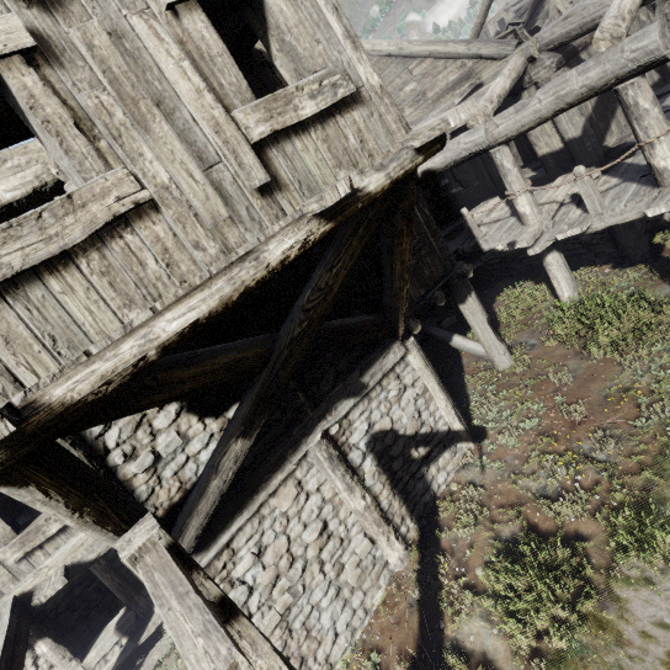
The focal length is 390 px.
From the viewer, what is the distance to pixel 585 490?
20.3ft

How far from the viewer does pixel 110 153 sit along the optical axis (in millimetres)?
2788

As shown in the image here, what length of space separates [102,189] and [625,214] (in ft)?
26.9

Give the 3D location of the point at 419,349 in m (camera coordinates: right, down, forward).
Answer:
(1.50, 0.23, 7.23)

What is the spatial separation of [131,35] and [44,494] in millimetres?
3534

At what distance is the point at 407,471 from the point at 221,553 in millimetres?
3308

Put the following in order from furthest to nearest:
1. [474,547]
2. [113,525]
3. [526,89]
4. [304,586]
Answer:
[526,89] → [474,547] → [304,586] → [113,525]

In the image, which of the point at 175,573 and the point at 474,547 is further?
the point at 474,547

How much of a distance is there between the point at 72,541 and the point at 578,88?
37.0ft

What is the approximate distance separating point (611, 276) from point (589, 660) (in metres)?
8.16

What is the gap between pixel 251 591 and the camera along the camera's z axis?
5.51 metres

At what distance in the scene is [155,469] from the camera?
490 cm

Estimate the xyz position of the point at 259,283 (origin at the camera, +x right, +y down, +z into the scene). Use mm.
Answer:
(-655, -444, 3318)

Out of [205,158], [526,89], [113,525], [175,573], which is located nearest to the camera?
[175,573]

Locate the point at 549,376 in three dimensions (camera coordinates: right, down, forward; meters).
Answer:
(4.25, 0.79, 8.12)

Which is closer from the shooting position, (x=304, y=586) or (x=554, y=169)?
(x=304, y=586)

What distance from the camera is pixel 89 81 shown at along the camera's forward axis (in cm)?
272

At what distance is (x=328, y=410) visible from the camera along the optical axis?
615cm

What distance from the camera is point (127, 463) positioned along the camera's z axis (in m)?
4.73

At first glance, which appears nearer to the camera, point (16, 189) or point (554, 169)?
point (16, 189)

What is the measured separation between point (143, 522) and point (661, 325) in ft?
29.6

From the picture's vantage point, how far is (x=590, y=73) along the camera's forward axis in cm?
639

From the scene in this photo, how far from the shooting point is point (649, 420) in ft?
21.0
